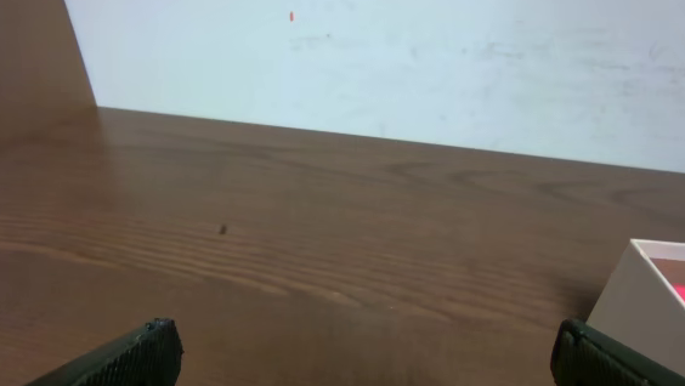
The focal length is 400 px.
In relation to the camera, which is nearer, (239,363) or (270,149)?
(239,363)

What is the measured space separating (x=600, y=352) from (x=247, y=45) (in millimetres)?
606

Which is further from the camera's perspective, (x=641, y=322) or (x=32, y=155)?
(x=32, y=155)

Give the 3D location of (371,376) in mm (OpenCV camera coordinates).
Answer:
(20, 129, 271)

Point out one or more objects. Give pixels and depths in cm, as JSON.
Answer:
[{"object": "pale wall", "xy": [456, 55], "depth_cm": 53.5}]

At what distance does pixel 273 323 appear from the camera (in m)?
0.31

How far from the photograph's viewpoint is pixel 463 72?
543 millimetres

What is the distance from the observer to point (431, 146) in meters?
0.60

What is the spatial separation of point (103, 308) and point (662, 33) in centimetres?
67.6

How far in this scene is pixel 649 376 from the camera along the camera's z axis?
61 mm

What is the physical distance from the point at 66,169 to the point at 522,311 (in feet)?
1.79

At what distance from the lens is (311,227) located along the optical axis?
417 millimetres

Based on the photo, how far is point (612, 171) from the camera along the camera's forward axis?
1.795 ft

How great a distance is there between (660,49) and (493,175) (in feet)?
0.85

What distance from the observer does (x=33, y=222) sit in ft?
1.35

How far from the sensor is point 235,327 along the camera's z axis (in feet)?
1.00

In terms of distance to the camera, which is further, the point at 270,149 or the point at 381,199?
the point at 270,149

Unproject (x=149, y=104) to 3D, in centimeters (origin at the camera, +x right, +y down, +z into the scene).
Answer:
(-32.1, -14.7, 67.7)
